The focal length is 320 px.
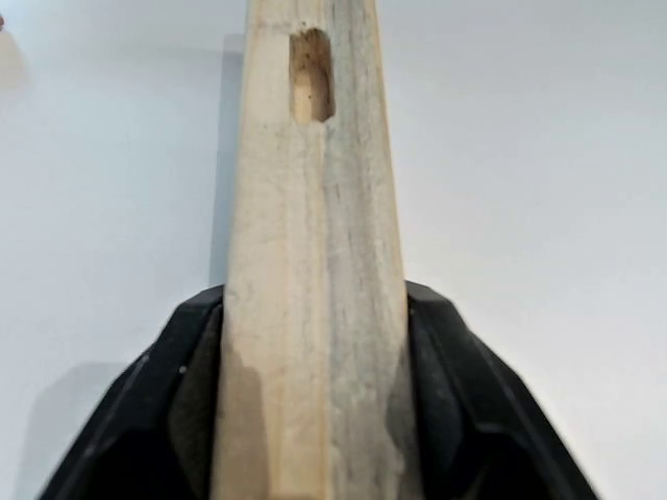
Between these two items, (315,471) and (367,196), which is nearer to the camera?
(315,471)

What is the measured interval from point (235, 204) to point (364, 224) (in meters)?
0.036

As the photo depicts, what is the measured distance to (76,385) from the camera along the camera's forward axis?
92 millimetres

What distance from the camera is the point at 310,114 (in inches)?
4.08

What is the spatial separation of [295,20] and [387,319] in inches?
4.23

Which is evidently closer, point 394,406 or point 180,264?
point 394,406

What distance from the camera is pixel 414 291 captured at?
0.264 ft

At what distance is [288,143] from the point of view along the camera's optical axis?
0.303 feet

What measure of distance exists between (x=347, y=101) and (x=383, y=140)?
18mm

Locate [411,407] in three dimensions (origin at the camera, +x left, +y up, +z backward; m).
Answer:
(-0.018, -0.030, -0.068)

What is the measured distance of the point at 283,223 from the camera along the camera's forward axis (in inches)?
3.27

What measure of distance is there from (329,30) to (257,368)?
0.363 ft

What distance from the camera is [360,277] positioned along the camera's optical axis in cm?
7.7

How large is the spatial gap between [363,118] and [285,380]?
7.7 cm

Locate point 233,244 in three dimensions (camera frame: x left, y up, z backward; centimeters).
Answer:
(2.4, 0.6, -8.2)

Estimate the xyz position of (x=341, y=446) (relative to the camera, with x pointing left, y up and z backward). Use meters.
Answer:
(-0.003, -0.036, -0.065)

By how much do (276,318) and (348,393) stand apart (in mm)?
23

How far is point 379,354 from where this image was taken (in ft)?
0.233

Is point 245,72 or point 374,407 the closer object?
point 374,407

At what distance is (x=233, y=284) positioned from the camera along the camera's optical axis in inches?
3.04

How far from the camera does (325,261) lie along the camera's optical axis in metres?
0.079
